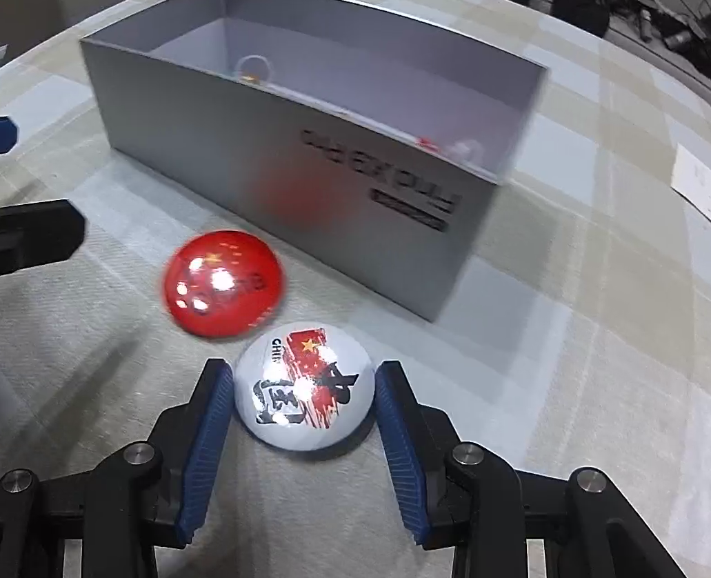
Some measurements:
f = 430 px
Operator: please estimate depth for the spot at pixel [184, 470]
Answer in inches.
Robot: 2.8 in
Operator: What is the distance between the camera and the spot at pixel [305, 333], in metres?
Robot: 0.128 m
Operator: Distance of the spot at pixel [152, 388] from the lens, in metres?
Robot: 0.121 m
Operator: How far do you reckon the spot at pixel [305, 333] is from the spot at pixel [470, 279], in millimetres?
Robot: 70 mm
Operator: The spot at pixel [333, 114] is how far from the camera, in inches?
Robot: 4.1 in
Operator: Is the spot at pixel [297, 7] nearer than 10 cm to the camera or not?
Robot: no
